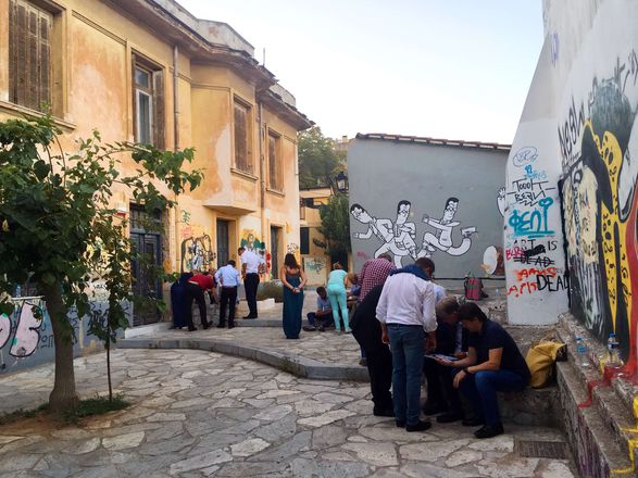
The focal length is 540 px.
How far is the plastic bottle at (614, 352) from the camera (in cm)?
402.7
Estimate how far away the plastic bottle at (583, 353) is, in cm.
478.1
